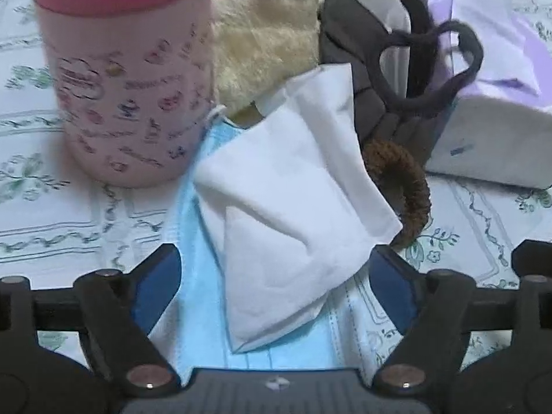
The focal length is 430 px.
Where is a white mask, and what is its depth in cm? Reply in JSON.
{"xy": [293, 198], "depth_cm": 18.3}
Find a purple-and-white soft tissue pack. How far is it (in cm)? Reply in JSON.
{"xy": [513, 104], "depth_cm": 20.5}
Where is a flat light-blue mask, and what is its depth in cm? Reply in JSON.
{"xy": [195, 244], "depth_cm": 20.2}
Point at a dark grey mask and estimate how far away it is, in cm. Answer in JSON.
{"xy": [346, 52], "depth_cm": 22.5}
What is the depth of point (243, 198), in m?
0.184
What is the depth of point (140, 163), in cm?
21.2
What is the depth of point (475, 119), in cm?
21.6
